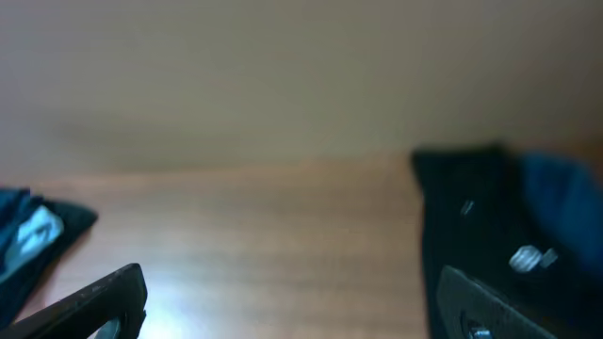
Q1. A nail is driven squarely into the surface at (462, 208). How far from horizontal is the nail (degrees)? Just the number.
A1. 77

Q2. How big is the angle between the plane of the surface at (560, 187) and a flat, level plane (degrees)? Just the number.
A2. 8

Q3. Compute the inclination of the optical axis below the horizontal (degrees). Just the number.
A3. 51

